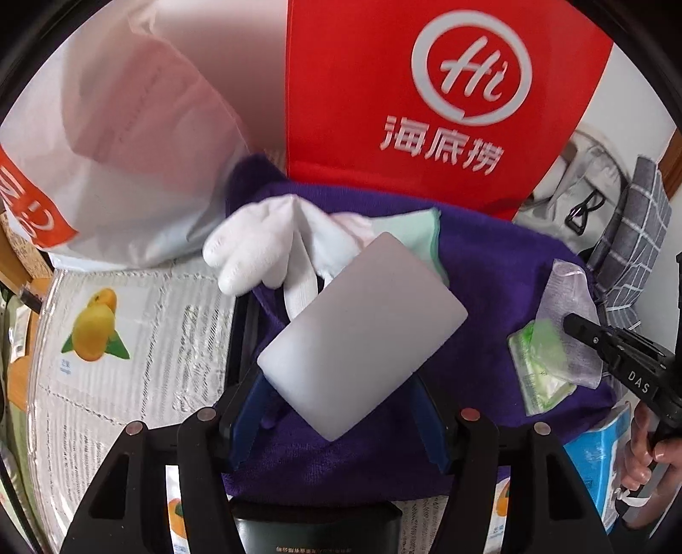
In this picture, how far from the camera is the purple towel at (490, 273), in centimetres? 21.5
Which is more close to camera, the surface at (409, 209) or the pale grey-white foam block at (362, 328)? pale grey-white foam block at (362, 328)
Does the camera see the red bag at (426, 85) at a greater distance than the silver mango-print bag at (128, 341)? No
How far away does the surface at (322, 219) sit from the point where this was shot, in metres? 0.155
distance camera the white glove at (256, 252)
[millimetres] 129
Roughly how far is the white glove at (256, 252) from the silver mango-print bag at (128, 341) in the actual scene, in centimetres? 13.1
